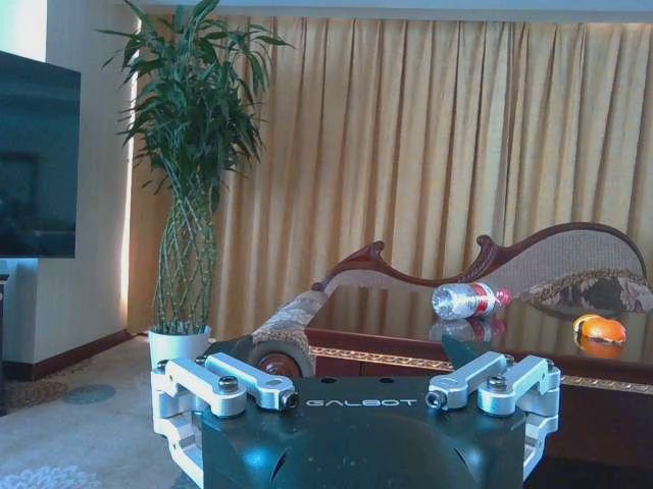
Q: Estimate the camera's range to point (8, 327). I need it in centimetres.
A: 215 cm
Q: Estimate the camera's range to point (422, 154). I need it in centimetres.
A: 263 cm
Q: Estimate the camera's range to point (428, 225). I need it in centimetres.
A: 264 cm
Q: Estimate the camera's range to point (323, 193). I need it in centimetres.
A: 272 cm
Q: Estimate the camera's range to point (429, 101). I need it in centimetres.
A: 261 cm
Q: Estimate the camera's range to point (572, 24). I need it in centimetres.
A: 252 cm
